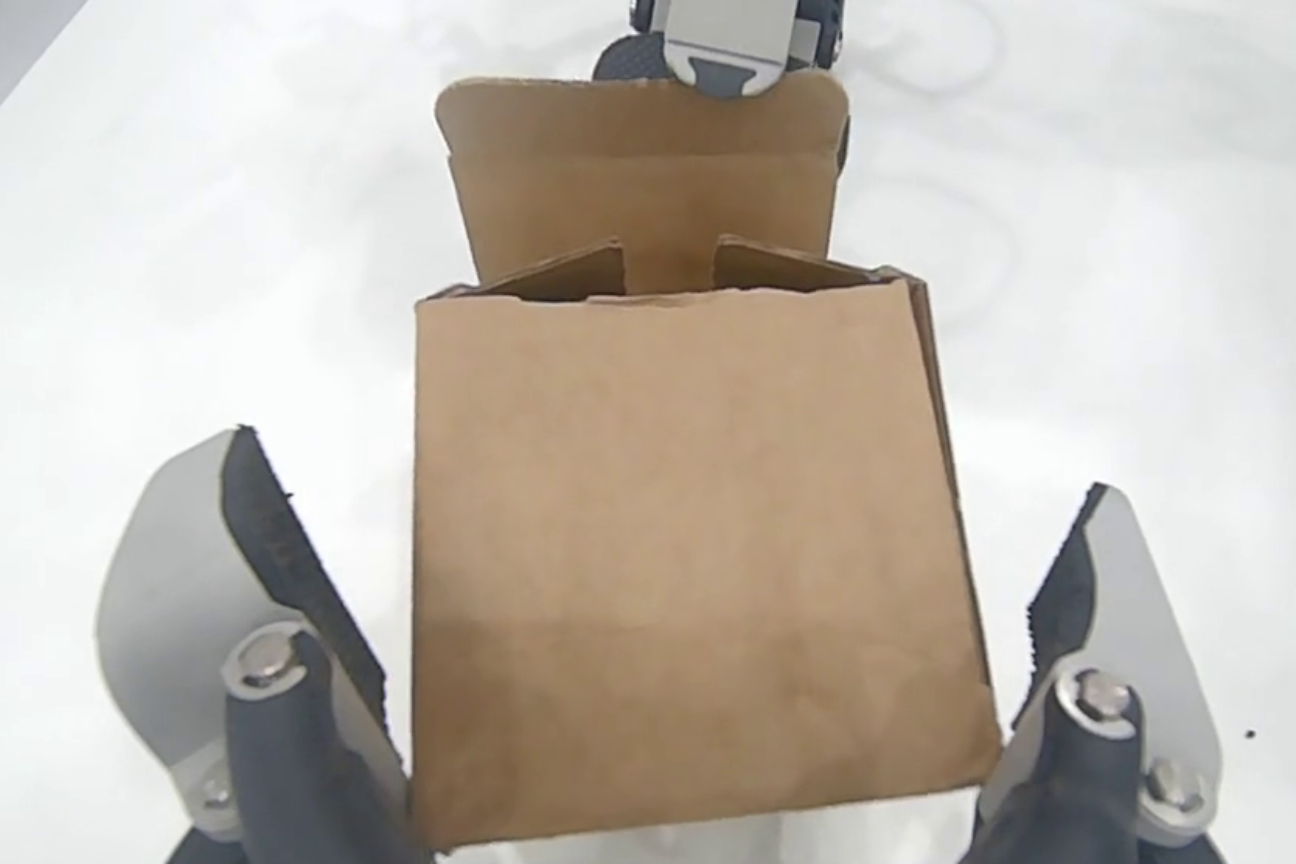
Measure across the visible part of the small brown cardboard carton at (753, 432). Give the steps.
Real size ~ 8.5 cm
Opposite edges: (416, 469), (943, 412)
Size in pixels = sqrt((943 - 416)**2 + (469 - 412)**2) = 530 px
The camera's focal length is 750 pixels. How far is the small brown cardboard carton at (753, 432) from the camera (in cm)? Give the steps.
Distance = focal length * real size / size in pixels = 750 * 8.5 / 530 = 12.0 cm
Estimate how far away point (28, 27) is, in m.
1.214
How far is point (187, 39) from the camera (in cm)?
27.3
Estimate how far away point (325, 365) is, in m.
0.215
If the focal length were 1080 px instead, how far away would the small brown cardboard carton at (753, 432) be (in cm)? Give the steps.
Distance = focal length * real size / size in pixels = 1080 * 8.5 / 530 = 17.3 cm
